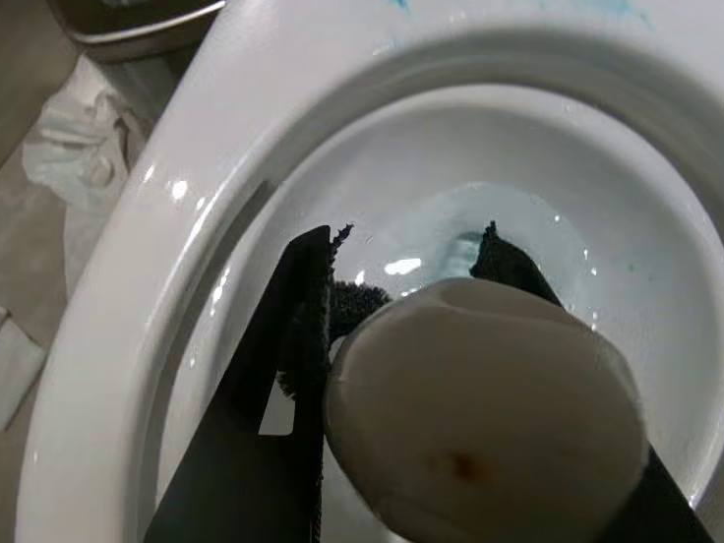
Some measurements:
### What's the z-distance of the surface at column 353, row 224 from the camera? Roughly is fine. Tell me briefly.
About 16 in from the camera.

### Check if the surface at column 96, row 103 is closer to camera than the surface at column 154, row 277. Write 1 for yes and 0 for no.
0

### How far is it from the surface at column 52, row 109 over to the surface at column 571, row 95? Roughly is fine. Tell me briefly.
Approximately 22 in.

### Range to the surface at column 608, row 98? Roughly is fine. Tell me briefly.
Depth: 13 in.

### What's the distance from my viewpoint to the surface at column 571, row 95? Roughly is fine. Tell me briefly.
Close to 14 in.

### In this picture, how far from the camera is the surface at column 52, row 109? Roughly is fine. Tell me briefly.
Looks like 27 in.

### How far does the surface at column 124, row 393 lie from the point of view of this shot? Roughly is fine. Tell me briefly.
11 in.

